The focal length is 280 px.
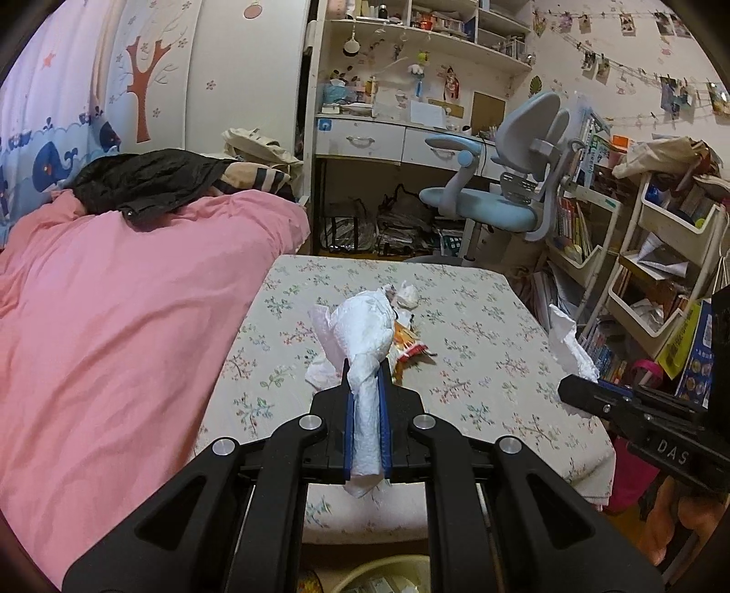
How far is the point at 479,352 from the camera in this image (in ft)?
1.26

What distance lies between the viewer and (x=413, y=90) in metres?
1.41

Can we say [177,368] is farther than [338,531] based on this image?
Yes

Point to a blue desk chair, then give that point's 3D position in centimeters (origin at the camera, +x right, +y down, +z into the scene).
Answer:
(507,201), at (46.5, -30.8, 78.7)

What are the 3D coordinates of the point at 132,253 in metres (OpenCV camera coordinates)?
(-0.428, -0.080, 0.388)

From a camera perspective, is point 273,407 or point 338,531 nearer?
point 338,531

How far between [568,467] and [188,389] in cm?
43.4

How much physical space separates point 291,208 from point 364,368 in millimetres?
757

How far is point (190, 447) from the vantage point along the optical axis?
0.680ft

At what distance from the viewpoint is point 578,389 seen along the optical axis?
12.6 cm

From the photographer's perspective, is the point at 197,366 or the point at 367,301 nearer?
the point at 367,301

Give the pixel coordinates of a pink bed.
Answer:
[114, 329]

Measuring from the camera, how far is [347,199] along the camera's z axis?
178.8 cm

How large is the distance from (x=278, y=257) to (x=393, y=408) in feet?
1.75

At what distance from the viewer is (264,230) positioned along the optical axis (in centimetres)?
63.7

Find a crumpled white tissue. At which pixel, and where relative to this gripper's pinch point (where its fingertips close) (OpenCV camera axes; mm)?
[365, 329], offset (1, -21, -15)

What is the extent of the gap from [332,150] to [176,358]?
1.19 meters

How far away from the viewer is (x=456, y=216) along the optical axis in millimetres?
823

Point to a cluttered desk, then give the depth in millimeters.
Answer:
(388,137), 1163 millimeters

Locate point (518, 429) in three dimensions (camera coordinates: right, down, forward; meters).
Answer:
(0.181, 0.155, 0.265)

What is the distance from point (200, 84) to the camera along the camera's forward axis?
886 mm
